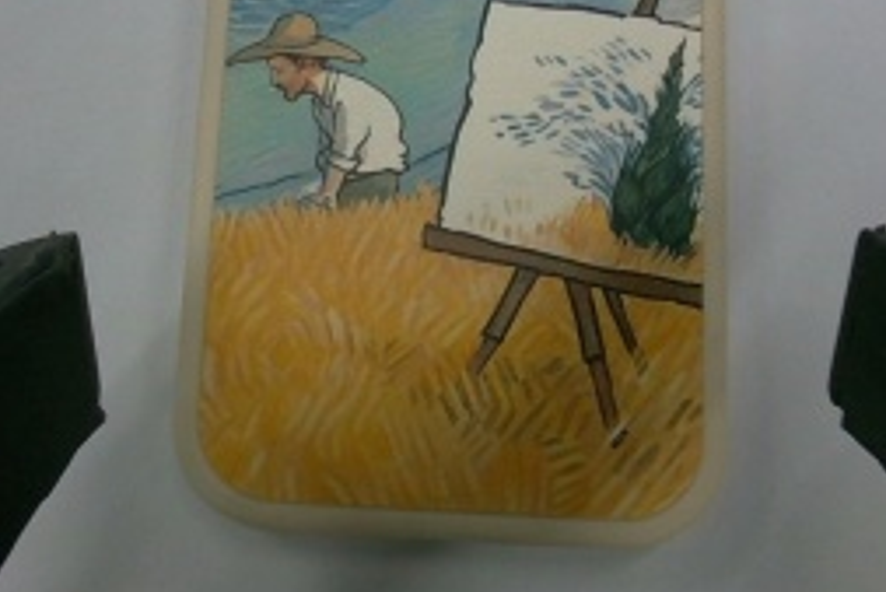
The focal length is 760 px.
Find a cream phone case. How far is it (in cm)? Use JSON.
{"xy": [457, 334], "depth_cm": 11.4}
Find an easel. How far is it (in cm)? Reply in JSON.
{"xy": [618, 281], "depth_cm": 11.5}
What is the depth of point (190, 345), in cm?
11.8
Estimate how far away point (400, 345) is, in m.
0.114
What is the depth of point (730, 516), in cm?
12.1
